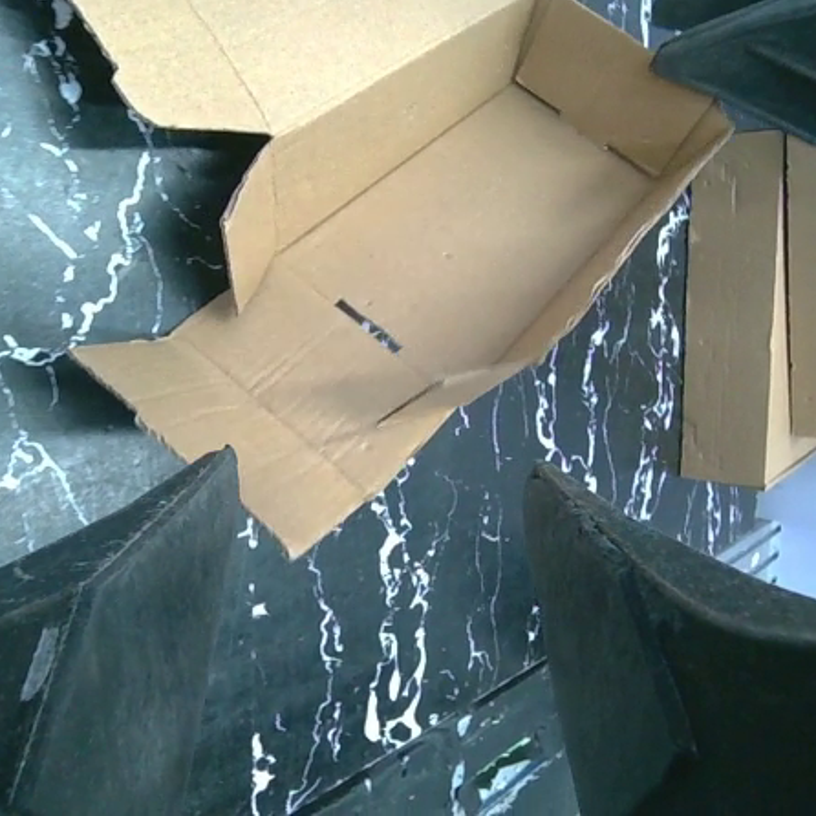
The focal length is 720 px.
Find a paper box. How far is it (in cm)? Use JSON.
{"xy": [738, 441], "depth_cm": 53.5}
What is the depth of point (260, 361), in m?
0.246
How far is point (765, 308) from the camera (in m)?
0.509
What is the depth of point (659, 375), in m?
0.521
